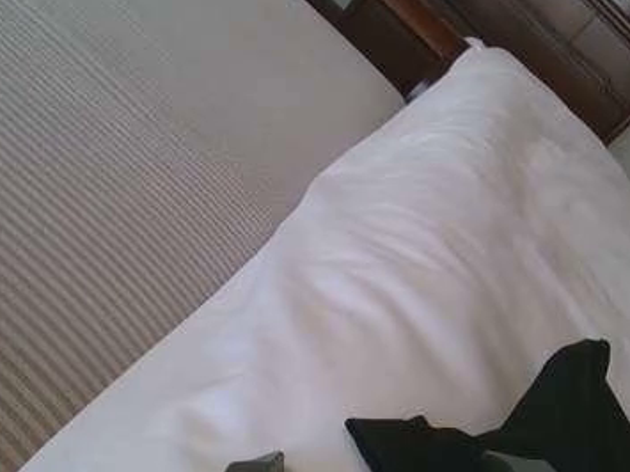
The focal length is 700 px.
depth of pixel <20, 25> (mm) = 635
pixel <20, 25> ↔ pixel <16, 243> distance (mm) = 277
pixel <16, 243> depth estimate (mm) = 441
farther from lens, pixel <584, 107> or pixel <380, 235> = pixel <584, 107>
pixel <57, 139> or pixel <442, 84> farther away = pixel <442, 84>
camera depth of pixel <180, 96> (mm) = 738
